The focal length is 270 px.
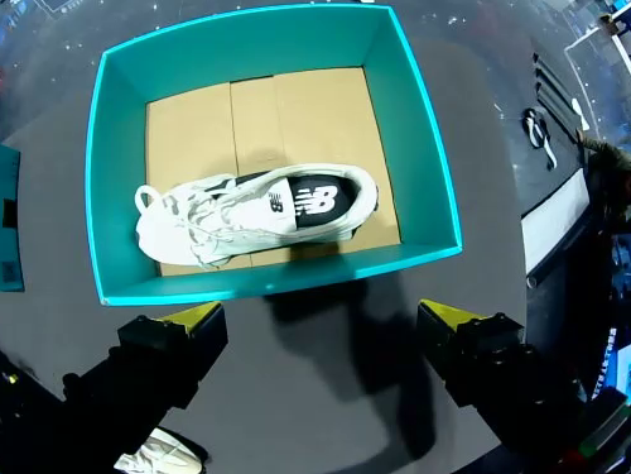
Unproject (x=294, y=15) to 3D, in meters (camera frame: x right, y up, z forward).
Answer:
(-0.026, 0.253, 0.232)

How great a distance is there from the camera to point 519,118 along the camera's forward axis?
4.146 feet

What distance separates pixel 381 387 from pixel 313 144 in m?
0.387

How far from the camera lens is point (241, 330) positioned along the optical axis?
1.155 ft

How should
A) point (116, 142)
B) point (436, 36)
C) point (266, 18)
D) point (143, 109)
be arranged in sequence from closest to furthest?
point (266, 18)
point (116, 142)
point (143, 109)
point (436, 36)

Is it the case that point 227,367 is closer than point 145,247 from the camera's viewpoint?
No

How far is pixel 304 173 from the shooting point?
270 millimetres

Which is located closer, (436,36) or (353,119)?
(353,119)

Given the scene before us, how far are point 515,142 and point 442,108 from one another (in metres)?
1.393

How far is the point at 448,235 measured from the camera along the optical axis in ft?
0.810

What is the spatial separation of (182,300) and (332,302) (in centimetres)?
21.0

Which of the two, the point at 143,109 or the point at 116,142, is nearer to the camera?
the point at 116,142

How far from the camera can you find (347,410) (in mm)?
367

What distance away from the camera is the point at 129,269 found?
0.263 m

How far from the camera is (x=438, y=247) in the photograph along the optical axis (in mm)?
255

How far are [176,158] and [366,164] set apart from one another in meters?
0.276

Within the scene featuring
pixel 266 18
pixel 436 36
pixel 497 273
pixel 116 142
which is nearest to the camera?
pixel 266 18

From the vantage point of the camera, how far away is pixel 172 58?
0.252 metres

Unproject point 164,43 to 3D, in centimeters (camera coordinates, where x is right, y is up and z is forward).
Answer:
(-18.5, 22.5, 22.0)

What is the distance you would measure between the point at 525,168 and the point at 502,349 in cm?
178.8

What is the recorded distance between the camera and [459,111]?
0.390 m

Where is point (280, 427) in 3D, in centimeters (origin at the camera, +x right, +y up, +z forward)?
(-5.8, -31.5, 35.6)

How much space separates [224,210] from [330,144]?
18.2 centimetres
